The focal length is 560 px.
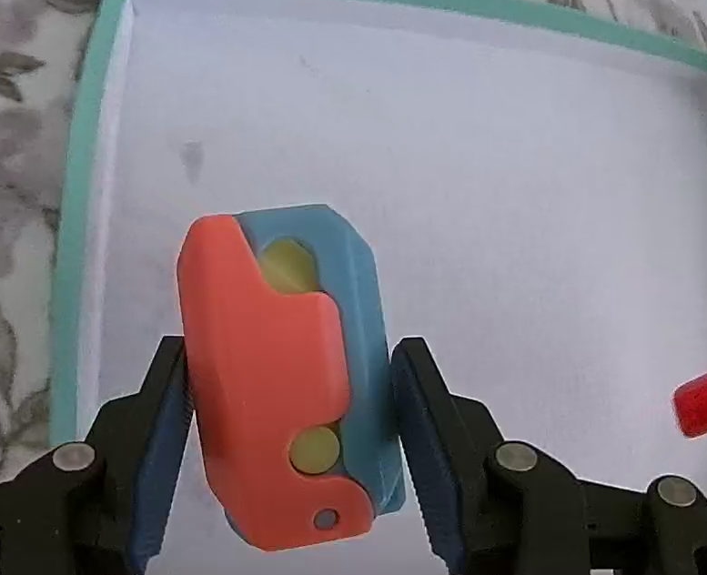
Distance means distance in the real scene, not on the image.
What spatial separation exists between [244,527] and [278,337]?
3.9 cm

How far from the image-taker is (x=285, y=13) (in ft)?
0.609

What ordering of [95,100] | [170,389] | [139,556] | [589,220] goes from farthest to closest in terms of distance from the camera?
[589,220] > [95,100] > [170,389] > [139,556]

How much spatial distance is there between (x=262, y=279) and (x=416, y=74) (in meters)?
0.131

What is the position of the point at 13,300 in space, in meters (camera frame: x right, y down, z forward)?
(-0.109, 0.007, 0.157)

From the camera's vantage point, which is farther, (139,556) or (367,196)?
(367,196)

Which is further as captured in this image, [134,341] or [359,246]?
[134,341]

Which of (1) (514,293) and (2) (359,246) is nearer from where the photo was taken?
(2) (359,246)

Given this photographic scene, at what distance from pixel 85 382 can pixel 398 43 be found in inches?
6.48

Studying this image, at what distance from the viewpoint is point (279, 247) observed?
0.351 ft

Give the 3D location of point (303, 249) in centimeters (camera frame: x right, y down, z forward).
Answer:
(-1.0, -0.7, 10.8)

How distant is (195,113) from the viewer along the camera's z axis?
0.584 feet

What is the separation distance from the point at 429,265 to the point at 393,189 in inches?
1.13

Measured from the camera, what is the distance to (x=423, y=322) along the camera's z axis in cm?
18.6

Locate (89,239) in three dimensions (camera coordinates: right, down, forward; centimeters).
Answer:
(-8.1, -1.3, 15.8)

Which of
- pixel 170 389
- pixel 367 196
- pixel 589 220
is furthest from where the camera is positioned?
pixel 589 220

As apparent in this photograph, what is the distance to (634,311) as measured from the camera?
0.209m

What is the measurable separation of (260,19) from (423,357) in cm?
14.4

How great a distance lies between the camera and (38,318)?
0.159 m

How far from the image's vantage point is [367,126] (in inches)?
7.57

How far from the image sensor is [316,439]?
0.341ft

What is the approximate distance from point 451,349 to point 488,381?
0.058 ft

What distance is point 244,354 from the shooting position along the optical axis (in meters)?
0.102
